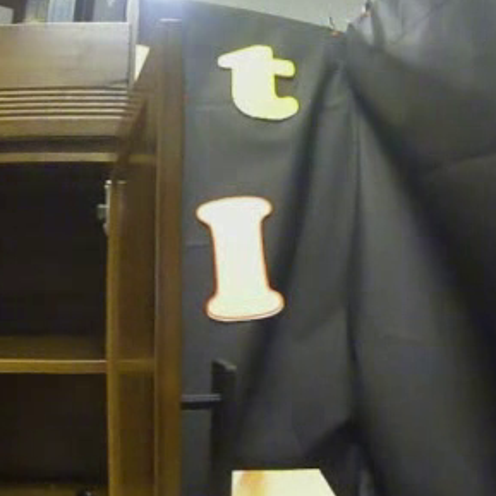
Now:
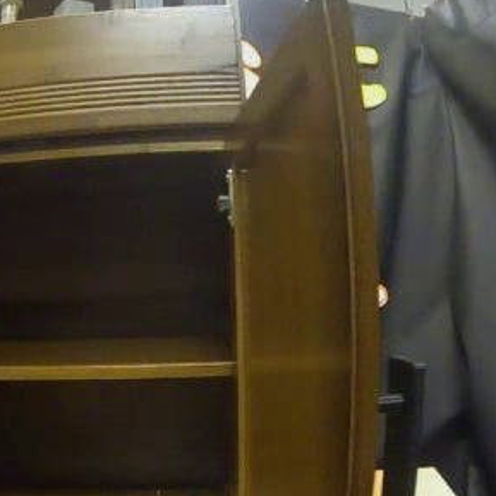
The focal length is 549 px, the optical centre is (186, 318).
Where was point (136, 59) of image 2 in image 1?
[36, 71]
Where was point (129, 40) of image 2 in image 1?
[32, 53]
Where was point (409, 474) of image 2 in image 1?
[228, 466]
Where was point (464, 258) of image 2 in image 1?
[360, 269]
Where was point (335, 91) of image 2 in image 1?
[168, 119]
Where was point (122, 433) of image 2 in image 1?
[15, 428]
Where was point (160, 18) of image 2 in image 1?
[63, 32]
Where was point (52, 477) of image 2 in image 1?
out of view
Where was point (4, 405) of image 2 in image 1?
out of view
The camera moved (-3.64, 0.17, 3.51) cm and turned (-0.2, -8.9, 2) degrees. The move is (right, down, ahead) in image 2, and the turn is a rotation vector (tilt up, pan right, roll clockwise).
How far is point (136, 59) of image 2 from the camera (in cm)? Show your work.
Match in image 1: (36, 71)
Lens distortion: too large to triangulate
Estimated depth ≈ 46.1 cm
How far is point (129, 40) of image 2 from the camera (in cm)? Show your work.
Match in image 1: (32, 53)
Lens distortion: too large to triangulate
Estimated depth ≈ 46.1 cm
